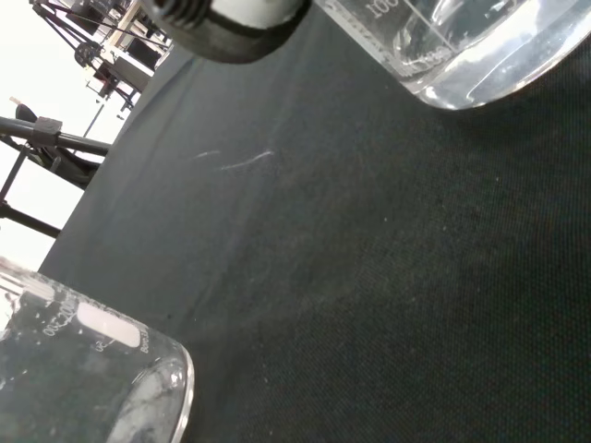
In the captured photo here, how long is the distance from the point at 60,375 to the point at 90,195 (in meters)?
0.500

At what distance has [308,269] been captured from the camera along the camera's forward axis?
0.165m

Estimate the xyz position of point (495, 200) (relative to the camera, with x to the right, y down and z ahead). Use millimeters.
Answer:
(42, -5, 120)

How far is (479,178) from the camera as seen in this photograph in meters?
0.127

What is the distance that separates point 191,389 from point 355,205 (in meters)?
0.076

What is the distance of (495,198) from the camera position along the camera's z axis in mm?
120

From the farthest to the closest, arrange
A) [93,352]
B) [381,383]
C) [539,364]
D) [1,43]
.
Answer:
[1,43], [93,352], [381,383], [539,364]

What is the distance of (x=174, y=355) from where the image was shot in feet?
0.593

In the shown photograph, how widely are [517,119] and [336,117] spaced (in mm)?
89

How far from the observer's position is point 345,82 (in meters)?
0.219

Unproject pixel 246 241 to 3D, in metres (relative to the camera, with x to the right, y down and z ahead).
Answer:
(-0.020, 0.007, 0.213)

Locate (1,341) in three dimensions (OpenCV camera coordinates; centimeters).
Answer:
(-7.7, 3.1, 14.9)

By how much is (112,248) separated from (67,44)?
5.247 meters

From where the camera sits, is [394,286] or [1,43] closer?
[394,286]

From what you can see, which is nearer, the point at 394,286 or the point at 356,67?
the point at 394,286

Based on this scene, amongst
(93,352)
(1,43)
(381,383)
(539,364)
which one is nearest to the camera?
(539,364)

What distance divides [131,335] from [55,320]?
0.076 ft

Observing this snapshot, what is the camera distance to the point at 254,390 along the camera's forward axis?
0.153 m

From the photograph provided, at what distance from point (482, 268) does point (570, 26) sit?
55mm

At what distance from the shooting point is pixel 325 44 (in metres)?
0.265

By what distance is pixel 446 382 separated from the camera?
0.341 ft

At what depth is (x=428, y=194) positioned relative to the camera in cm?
13.9
